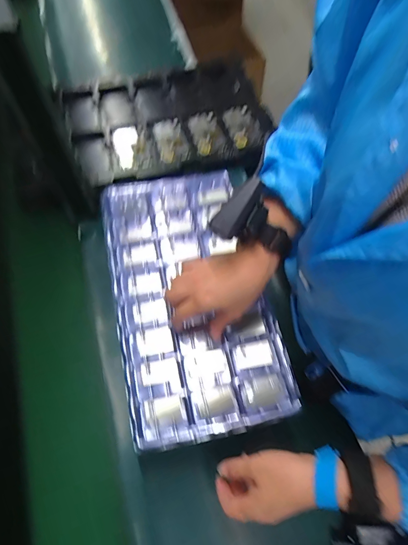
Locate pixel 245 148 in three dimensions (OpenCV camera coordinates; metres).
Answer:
(0.092, -0.261, 0.789)

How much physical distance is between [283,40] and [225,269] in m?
1.852

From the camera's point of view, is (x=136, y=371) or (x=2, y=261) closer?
(x=136, y=371)

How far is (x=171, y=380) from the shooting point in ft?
1.302

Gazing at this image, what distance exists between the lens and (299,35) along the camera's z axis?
191.0 centimetres

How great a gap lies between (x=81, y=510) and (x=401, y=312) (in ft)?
2.142

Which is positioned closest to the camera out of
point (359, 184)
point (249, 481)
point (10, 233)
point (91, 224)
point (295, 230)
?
point (359, 184)

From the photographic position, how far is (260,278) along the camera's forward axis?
37.4 centimetres

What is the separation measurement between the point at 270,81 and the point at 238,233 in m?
1.847

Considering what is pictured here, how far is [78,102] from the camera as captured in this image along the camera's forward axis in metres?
0.865

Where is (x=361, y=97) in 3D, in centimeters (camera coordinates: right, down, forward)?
(10.1, -10.7, 23.3)

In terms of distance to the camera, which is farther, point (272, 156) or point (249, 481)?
point (272, 156)

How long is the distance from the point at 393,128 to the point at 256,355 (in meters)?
0.286

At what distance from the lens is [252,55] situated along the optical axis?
1.719 metres

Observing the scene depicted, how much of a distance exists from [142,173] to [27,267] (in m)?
0.467

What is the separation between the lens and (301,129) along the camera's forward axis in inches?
14.18

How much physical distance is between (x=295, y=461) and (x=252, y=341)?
16.3cm

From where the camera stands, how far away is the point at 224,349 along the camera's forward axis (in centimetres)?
40.8

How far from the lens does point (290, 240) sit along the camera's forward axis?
37.2 cm

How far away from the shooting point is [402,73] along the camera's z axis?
0.198 m

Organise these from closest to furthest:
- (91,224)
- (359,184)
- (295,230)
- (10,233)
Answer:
(359,184) → (295,230) → (91,224) → (10,233)

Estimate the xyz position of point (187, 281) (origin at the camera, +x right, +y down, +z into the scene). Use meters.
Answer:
(-0.020, 0.016, 0.399)

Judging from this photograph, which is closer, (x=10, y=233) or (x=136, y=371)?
(x=136, y=371)
